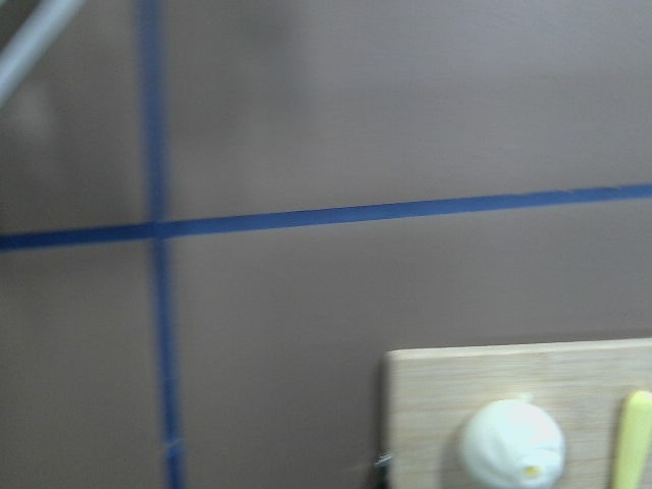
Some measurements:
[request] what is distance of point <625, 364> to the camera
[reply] Approx. 30.9cm.
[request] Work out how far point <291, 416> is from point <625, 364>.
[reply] Approx. 22.1cm.
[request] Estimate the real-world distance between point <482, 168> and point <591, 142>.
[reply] Approx. 7.9cm.
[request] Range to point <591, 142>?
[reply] Approx. 32.1cm.
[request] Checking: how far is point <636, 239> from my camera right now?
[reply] Approx. 32.5cm.
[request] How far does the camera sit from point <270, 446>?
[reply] Approx. 30.9cm.
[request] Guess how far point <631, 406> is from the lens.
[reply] Approx. 30.8cm.
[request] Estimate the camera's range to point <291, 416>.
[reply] Approx. 31.0cm.
